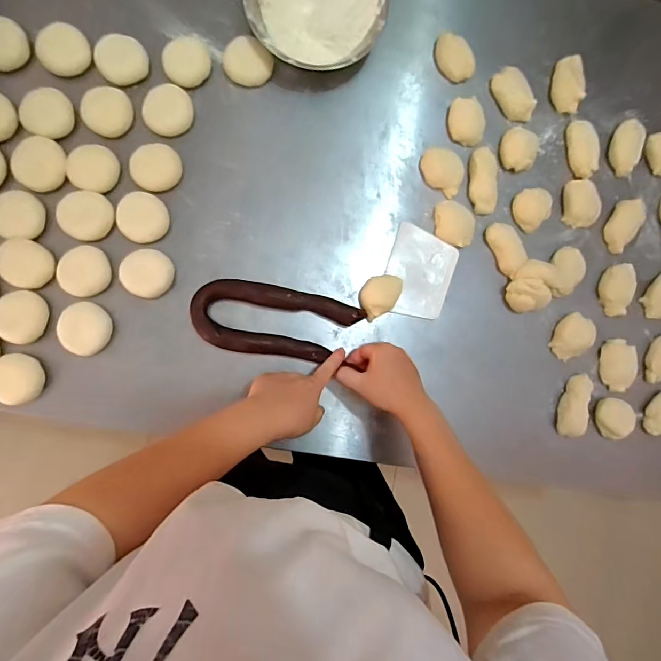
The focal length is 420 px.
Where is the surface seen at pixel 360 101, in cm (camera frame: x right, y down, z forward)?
(4.4, -34.3, 63.1)

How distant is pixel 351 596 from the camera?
0.24 m

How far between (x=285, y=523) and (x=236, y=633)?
91 millimetres

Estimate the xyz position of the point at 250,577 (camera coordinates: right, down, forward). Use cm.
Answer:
(-4.5, 13.9, 23.7)

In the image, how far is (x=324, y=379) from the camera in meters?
0.54

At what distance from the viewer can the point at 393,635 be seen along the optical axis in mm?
223

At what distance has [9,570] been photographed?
0.26 metres

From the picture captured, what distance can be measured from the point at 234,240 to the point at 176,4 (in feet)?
1.12

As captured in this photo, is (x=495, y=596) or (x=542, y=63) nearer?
(x=495, y=596)

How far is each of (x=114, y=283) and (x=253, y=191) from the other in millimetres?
225

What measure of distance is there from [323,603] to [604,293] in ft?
2.03

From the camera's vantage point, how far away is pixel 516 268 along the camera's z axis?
0.61 metres

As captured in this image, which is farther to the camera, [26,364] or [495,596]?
[26,364]

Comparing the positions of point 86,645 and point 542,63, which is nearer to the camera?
point 86,645

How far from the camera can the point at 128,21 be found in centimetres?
58.1

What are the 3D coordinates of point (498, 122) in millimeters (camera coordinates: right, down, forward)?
(256, -318, 643)

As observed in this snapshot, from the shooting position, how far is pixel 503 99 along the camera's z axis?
63.7cm

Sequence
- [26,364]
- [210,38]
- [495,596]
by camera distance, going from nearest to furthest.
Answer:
[495,596], [26,364], [210,38]

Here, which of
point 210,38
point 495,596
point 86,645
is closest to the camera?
point 86,645

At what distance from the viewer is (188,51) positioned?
56.6cm

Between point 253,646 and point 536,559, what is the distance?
0.28 meters

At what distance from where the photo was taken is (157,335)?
1.854 ft

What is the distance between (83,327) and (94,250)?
0.340ft
